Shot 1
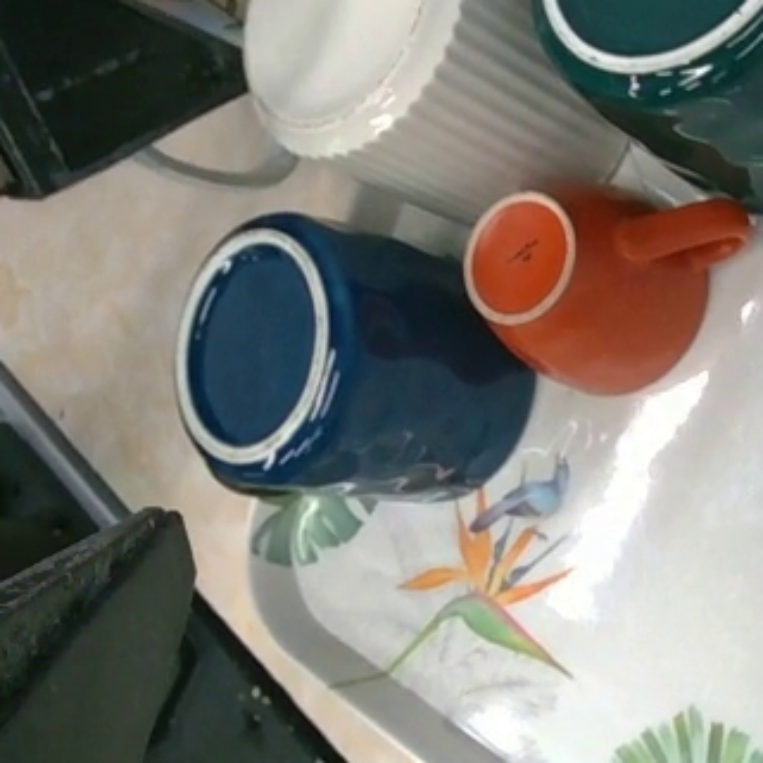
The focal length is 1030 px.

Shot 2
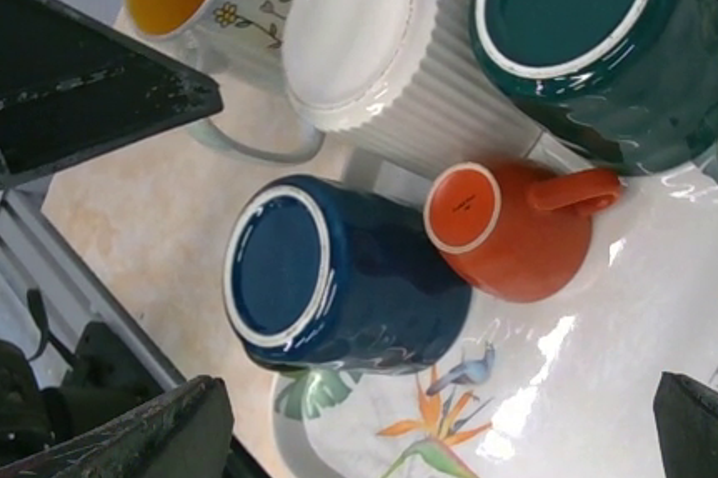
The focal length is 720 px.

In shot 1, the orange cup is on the right.
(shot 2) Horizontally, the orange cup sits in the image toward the right.
